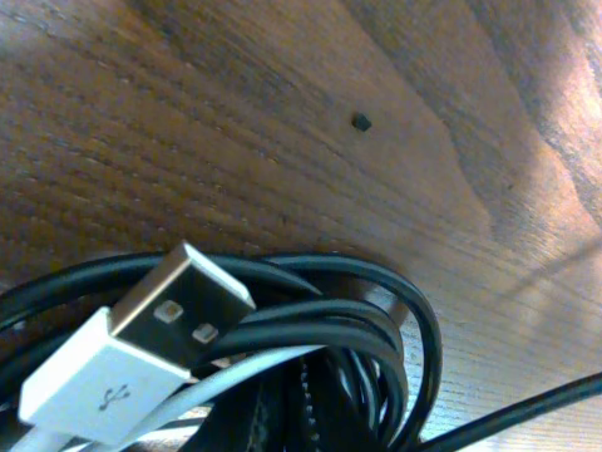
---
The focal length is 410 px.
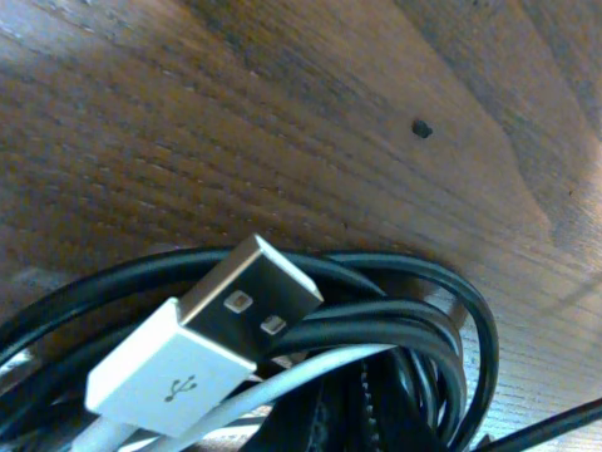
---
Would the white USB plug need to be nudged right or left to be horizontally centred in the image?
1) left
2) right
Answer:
2
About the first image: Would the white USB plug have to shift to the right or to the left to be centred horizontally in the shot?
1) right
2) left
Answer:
1
